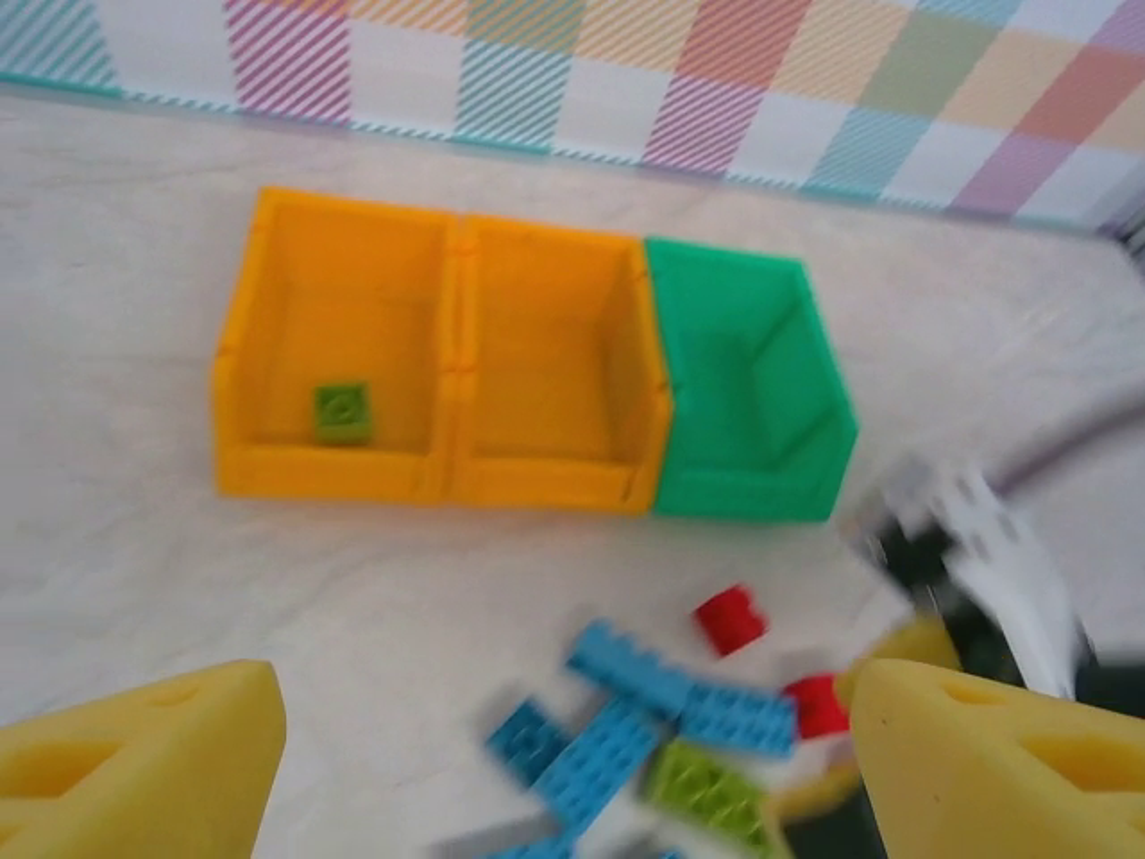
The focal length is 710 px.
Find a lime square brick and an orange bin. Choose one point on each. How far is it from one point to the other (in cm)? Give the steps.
Lime square brick: pixel (340, 403), depth ~ 41.2 cm
Orange bin: pixel (562, 380), depth ~ 48.7 cm
Difference in the image plane ~ 13.2 cm
Depth difference = 48.7 - 41.2 = 7.5 cm
Straight-line distance = sqrt(difference in the image plane**2 + depth difference**2) = sqrt(13.2**2 + 7.5**2) = 15.2 cm
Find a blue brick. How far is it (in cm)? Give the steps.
Location: (605, 654)
Opposite edges: (577, 638), (685, 698)
Span in pixels = sqrt((685 - 577)**2 + (698 - 638)**2) = 124 px
True span ~ 6.4 cm
Depth = focal length * true span / span in pixels = 710 * 6.4 / 124 = 36.6 cm
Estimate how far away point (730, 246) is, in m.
0.610
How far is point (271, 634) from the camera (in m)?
0.363
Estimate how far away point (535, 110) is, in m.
0.604
